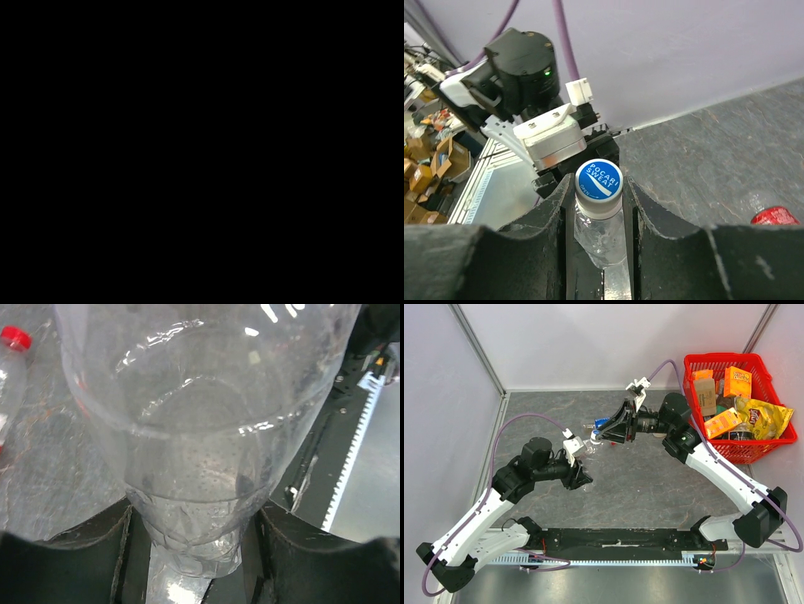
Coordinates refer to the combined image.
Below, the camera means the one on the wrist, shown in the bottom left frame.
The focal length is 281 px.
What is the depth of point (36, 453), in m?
0.35
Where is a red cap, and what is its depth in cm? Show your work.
Position in the image: (16, 337)
Opposite edges: (9, 346), (22, 330)
Size in the image = sqrt((22 - 9)^2 + (346 - 330)^2) = 21 px
True size ≈ 2.5 cm
Depth = focal length * true size / size in the image = 281 * 2.5 / 21 = 33.5 cm
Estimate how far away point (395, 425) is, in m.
0.48
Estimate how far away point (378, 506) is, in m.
0.44
